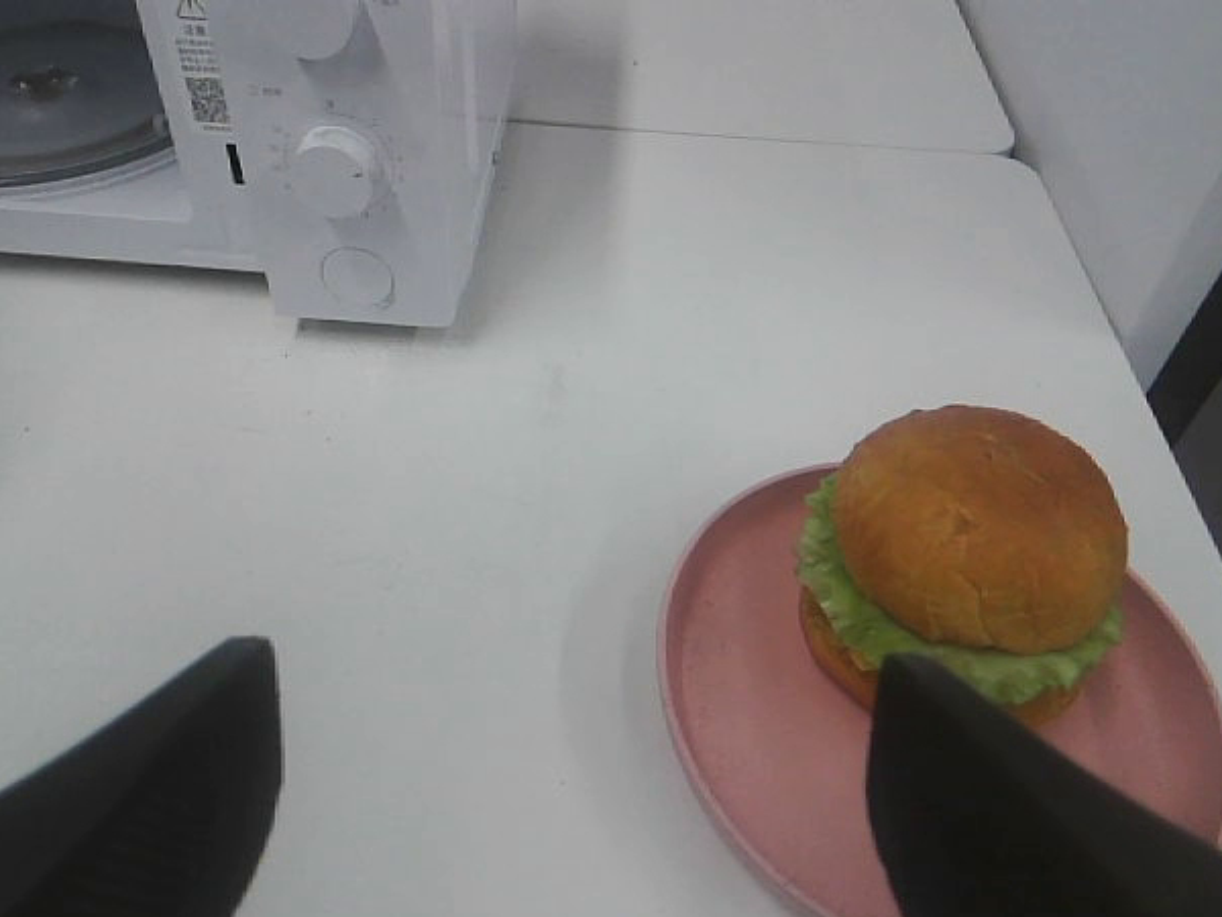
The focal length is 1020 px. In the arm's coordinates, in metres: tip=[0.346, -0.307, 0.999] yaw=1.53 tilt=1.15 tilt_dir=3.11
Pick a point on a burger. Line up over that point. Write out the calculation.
Burger: at (974, 553)
Where the gripper would land: below the picture
Offset right in the picture ≈ 0.127 m
Offset up in the picture ≈ 0.146 m
Picture right, in the arm's axes = (cos(yaw), sin(yaw)) = (cos(1.53), sin(1.53)) = (0.041, 0.999)
Picture up, in the arm's axes = (-sin(yaw), cos(yaw)) = (-0.999, 0.041)
Move = offset right * picture right + offset up * picture up = 0.127 * (0.041, 0.999) + 0.146 * (-0.999, 0.041) = (-0.141, 0.133) m
Goal = tip + move = (0.346, -0.307) + (-0.141, 0.133) = (0.205, -0.174) m
Distance to move = sqrt((-0.141)^2 + 0.133^2) = 0.194 m
Lined up before moving (within 0.02 m)? 0.194 >= 0.02, so no
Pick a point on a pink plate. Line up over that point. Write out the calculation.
Pink plate: at (715, 683)
Where the gripper would land: below the picture
Offset right in the picture ≈ 0.050 m
Offset up in the picture ≈ 0.147 m
Picture right, in the arm's axes = (cos(yaw), sin(yaw)) = (cos(1.53), sin(1.53)) = (0.041, 0.999)
Picture up, in the arm's axes = (-sin(yaw), cos(yaw)) = (-0.999, 0.041)
Move = offset right * picture right + offset up * picture up = 0.050 * (0.041, 0.999) + 0.147 * (-0.999, 0.041) = (-0.145, 0.056) m
Goal = tip + move = (0.346, -0.307) + (-0.145, 0.056) = (0.201, -0.251) m
Distance to move = sqrt((-0.145)^2 + 0.056^2) = 0.155 m
Lined up before moving (within 0.02 m)? 0.155 >= 0.02, so no
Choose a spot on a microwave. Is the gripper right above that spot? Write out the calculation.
Microwave: at (408, 141)
Where the gripper would land: below the picture
Offset right in the picture ≈ -0.072 m
Offset up in the picture ≈ 0.342 m
Picture right, in the arm's axes = (cos(yaw), sin(yaw)) = (cos(1.53), sin(1.53)) = (0.041, 0.999)
Picture up, in the arm's axes = (-sin(yaw), cos(yaw)) = (-0.999, 0.041)
Move = offset right * picture right + offset up * picture up = -0.072 * (0.041, 0.999) + 0.342 * (-0.999, 0.041) = (-0.345, -0.058) m
Goal = tip + move = (0.346, -0.307) + (-0.345, -0.058) = (0.001, -0.365) m
Distance to move = sqrt((-0.345)^2 + (-0.058)^2) = 0.350 m
Lined up (within 0.02 m)? 0.350 >= 0.02, so no
